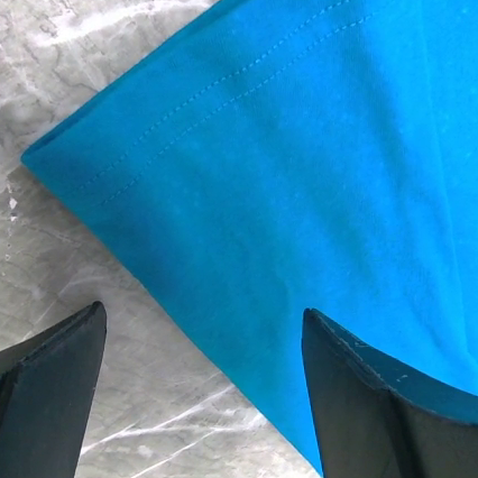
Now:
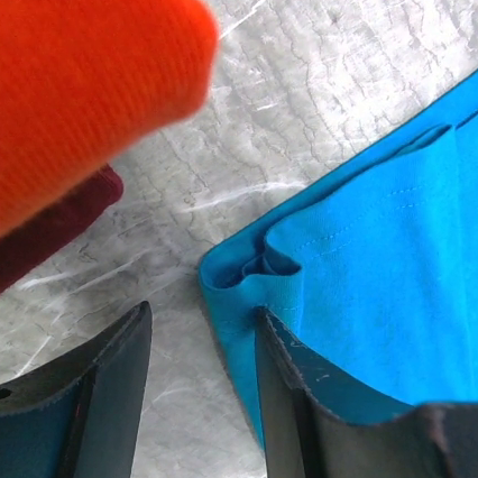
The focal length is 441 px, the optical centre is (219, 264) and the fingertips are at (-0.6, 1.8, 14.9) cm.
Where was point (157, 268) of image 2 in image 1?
[26, 125]
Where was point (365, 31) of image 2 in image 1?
out of view
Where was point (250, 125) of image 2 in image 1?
out of view
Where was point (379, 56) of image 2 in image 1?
out of view
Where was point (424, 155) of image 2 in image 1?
out of view
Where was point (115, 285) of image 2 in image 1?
out of view
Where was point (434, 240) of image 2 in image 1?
[390, 75]
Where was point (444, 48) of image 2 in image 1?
out of view
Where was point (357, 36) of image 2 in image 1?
out of view
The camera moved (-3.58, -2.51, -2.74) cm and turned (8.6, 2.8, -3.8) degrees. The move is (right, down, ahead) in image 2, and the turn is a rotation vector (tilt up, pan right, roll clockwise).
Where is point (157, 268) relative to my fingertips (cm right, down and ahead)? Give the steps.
Same point in image 1: (26, 125)
Lens distortion: small
With the camera's turn undone = (26, 125) rotated by (-8.6, -2.8, 3.8) degrees = (15, 180)
Parallax in x = 15 - 157 = -142 px
Pixels from centre = 15 - 219 = -204 px
Depth = (focal length * move right - pixels from centre * move ahead) / parallax = (441 * (-3.58) - (-204) * (-2.74)) / (-142) = (-1578.78 - 558.96) / (-142) = -2137.74 / (-142) = 15.1 cm
Right of the camera = (x - centre x) * depth / focal length = (157 - 219) * 15.1 / 441 = -2.1 cm
Down from the camera = (y - centre y) * depth / focal length = (268 - 264) * 15.1 / 441 = 0.1 cm
From the fingertips = (right, down, depth) - fingertips = (-2.1, 0.1, 15.1) - (-0.6, 1.8, 14.9) = (-1.5, -1.7, 0.2) cm
Between the fingers? maybe
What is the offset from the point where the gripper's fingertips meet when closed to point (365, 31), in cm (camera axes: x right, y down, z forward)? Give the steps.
Same point in image 1: out of view, so can't triangulate
Depth ~ 14.5 cm
Right of the camera = (x - centre x) * depth / focal length = (365 - 219) * 14.5 / 441 = 4.8 cm
Down from the camera = (y - centre y) * depth / focal length = (31 - 264) * 14.5 / 441 = -7.7 cm
From the fingertips = (right, down, depth) - fingertips = (4.8, -7.7, 14.5) - (-0.6, 1.8, 14.9) = (5.4, -9.5, -0.4) cm
Between the fingers? no
